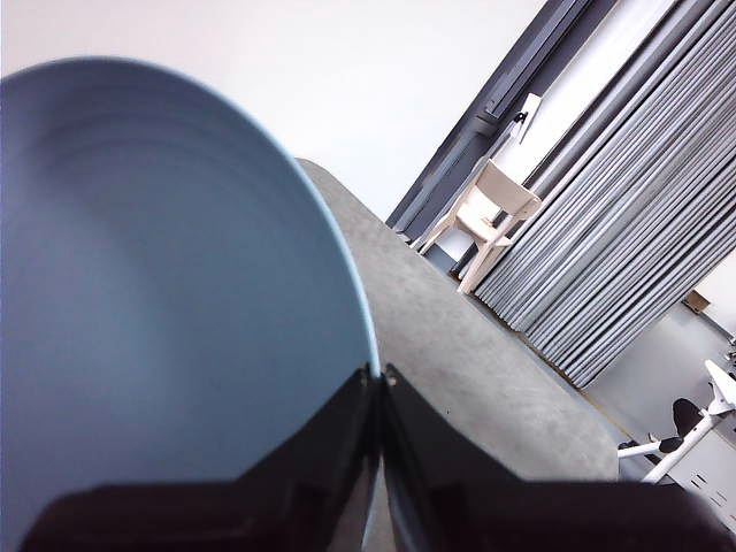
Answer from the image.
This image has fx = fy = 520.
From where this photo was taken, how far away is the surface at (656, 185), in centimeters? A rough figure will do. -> Around 285 cm.
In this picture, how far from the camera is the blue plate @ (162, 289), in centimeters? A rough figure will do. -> I'd estimate 17 cm.
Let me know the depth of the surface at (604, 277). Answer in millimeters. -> I'd estimate 3046 mm.
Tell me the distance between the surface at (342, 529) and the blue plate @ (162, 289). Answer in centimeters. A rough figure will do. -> Best guess: 12 cm.
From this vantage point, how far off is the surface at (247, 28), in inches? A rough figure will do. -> The depth is 28 in.
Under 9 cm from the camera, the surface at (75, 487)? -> no
